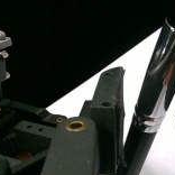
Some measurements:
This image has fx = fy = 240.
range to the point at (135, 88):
39.6 cm.
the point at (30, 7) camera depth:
84.4 cm.
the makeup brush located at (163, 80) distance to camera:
8.3 cm.
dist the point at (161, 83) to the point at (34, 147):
11.6 cm.
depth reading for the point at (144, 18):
108.5 cm.
